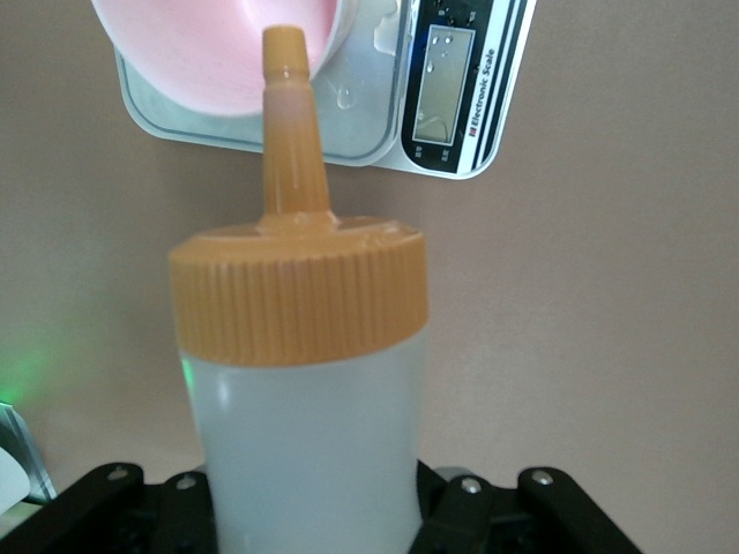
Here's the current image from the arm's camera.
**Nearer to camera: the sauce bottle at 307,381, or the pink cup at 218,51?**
That would be the sauce bottle.

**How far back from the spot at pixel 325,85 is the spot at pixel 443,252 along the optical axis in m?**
The spot at pixel 443,252 sits 0.075 m further back.

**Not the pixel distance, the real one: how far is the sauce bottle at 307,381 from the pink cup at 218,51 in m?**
0.152 m

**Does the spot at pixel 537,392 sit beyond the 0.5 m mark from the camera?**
no

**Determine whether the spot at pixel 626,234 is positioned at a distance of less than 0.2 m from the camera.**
no

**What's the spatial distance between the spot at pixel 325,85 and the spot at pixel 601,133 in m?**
Somewhere around 0.150 m.

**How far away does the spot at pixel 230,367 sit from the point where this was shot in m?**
I'd say 0.077 m.

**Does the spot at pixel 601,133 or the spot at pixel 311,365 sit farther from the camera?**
Looks like the spot at pixel 601,133.

